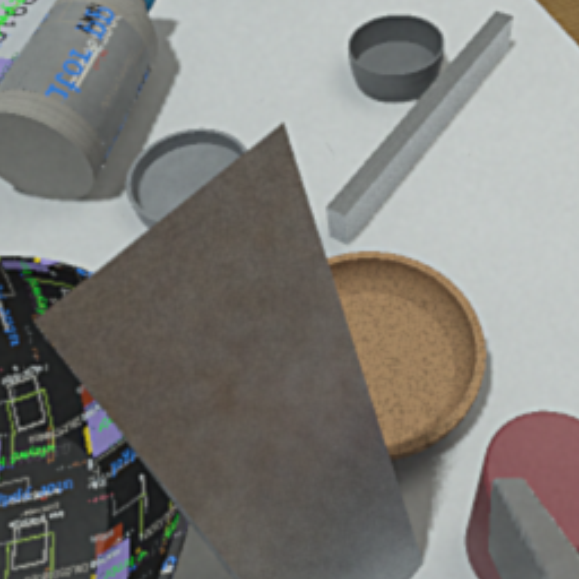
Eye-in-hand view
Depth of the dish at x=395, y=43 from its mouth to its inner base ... 0.6 inches
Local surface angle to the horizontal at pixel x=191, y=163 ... 0 degrees
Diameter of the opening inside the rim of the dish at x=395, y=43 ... 1.9 inches
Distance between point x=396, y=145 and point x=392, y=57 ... 3.3 inches
